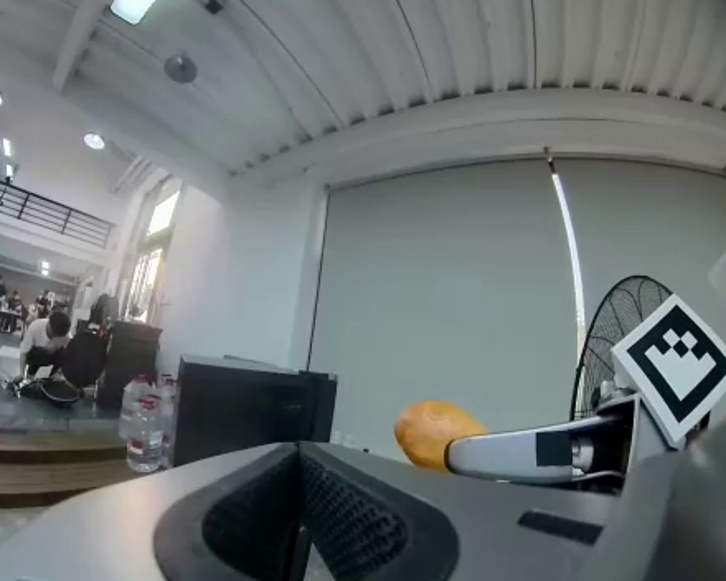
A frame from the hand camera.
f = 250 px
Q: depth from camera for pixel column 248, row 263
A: 2.25 meters
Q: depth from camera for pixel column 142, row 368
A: 1.89 meters
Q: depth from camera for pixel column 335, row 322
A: 2.01 meters
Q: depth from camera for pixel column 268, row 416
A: 0.62 meters
